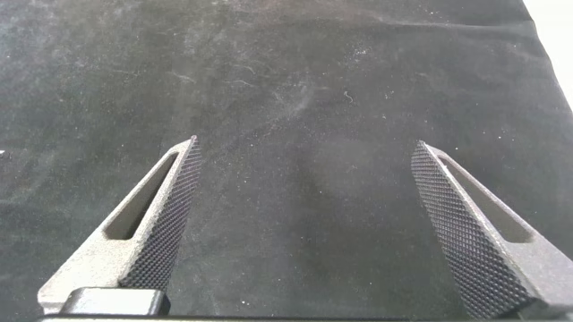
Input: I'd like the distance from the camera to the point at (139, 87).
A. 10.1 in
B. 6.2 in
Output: A. 10.1 in
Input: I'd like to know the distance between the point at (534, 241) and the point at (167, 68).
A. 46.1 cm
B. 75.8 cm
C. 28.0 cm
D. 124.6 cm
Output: C. 28.0 cm
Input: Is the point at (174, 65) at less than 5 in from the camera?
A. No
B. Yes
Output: A. No
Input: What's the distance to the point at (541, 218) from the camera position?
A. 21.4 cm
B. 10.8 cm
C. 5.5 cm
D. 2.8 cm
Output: A. 21.4 cm
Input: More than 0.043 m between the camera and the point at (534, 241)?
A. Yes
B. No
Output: A. Yes
